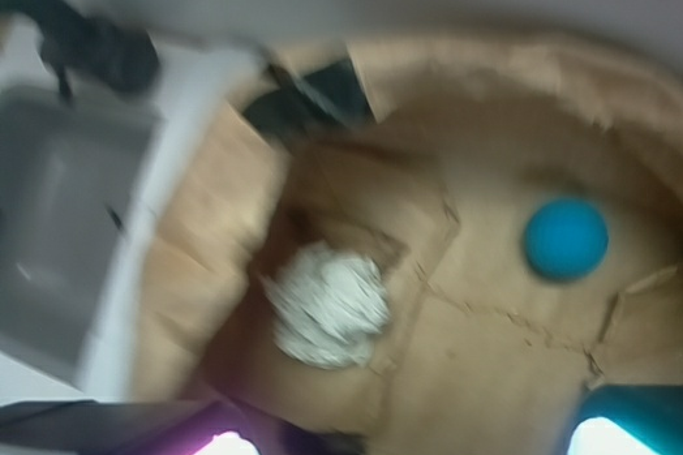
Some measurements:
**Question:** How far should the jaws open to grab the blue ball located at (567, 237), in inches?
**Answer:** 1.7 inches

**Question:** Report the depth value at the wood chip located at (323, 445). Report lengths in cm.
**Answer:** 23.6 centimetres

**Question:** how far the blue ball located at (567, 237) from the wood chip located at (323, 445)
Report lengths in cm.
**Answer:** 17.0 centimetres

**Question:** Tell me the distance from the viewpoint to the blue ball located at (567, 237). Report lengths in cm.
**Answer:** 21.3 centimetres

